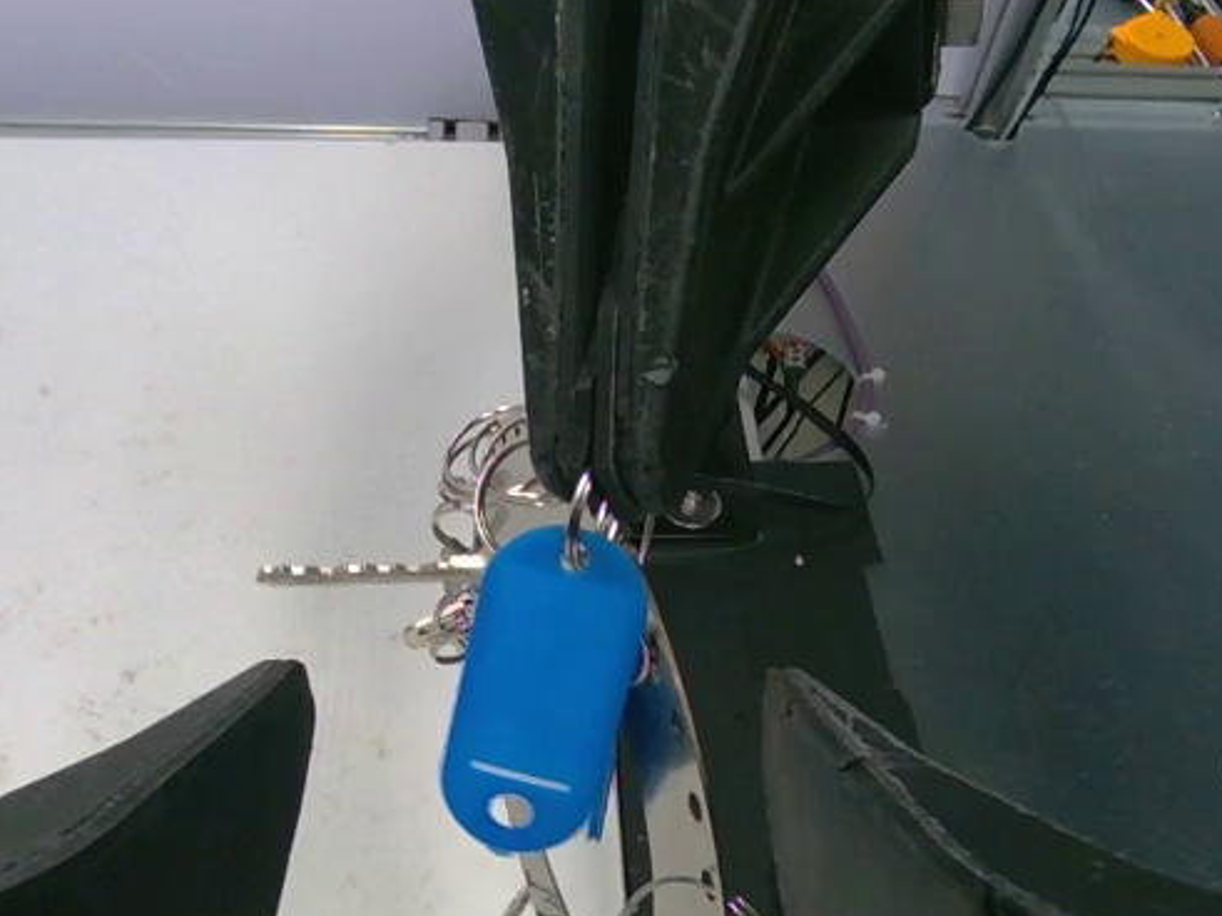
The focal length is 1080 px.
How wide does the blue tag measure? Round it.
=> 0.02 metres
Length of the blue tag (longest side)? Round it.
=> 0.04 metres
